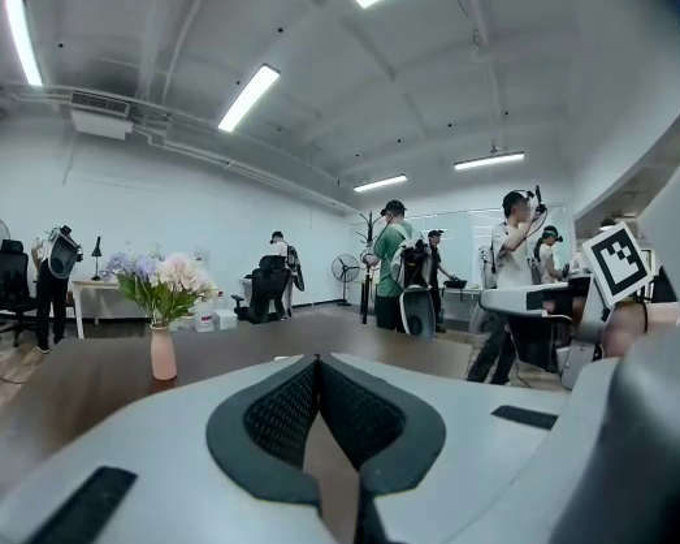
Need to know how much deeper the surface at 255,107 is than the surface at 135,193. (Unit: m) 0.57 metres
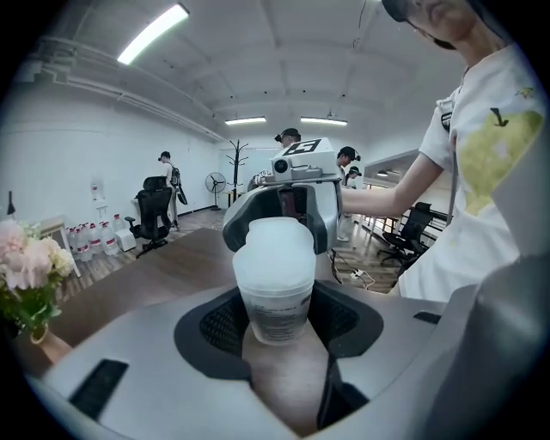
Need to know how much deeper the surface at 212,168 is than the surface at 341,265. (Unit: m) 2.71 metres
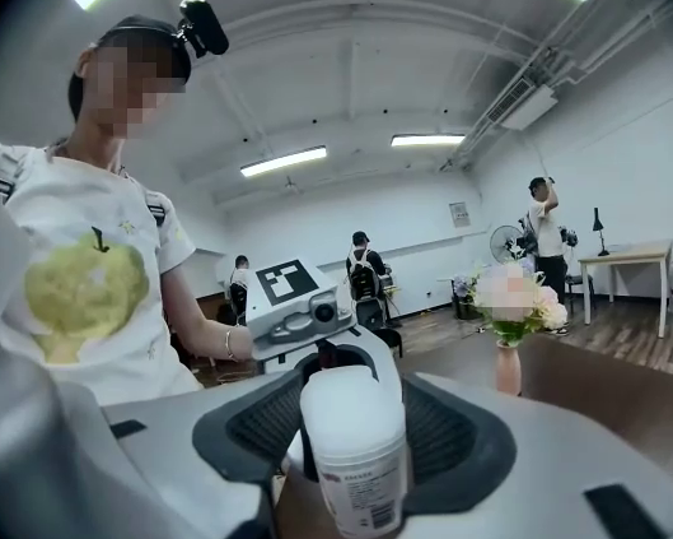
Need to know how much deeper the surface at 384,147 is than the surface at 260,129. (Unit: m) 0.73 metres
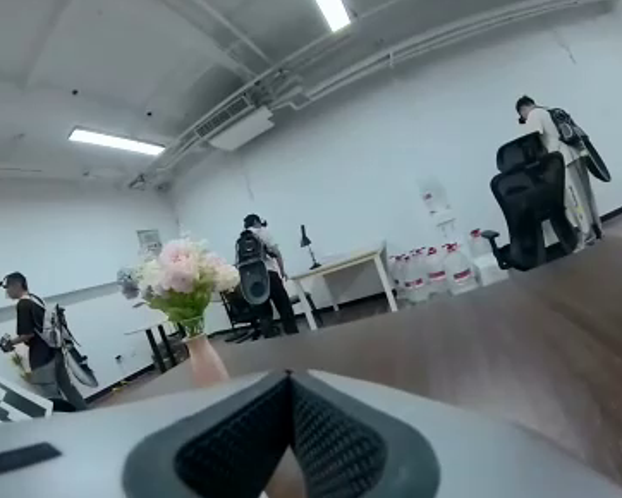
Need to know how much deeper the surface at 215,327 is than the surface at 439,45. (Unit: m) 1.81 metres
